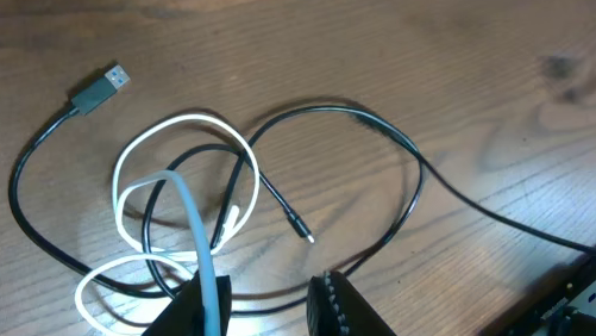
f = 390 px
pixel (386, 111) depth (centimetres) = 36
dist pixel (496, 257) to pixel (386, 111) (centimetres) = 21
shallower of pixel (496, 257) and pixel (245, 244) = pixel (245, 244)
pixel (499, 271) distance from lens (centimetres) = 43
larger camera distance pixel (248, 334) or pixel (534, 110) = pixel (534, 110)
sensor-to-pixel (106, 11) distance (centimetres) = 25
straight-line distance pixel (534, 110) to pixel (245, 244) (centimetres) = 37
